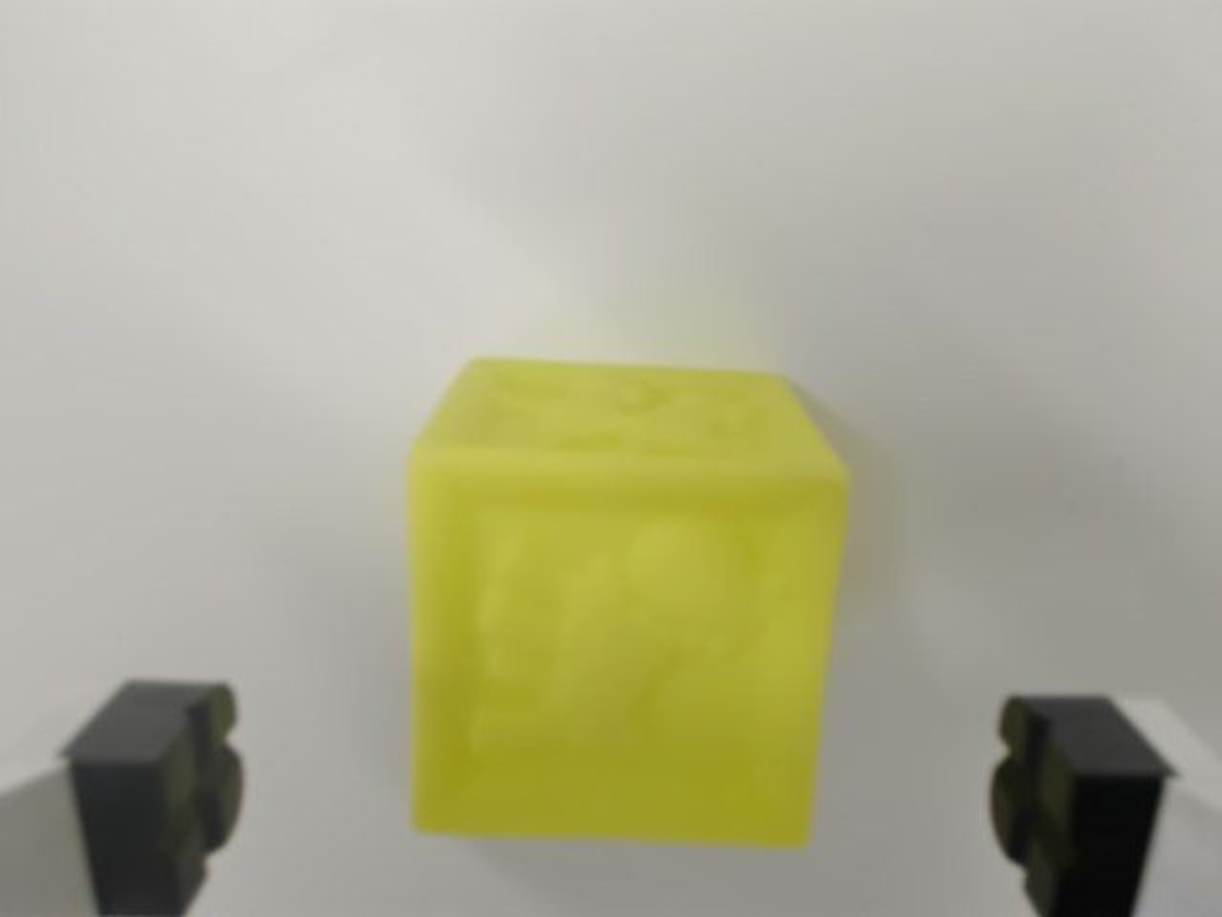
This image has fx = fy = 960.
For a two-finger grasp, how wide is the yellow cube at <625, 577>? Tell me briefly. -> 5.3 centimetres
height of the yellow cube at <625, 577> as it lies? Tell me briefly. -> It stands 5.1 centimetres high.
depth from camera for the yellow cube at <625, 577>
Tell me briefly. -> Maybe 12.3 centimetres.
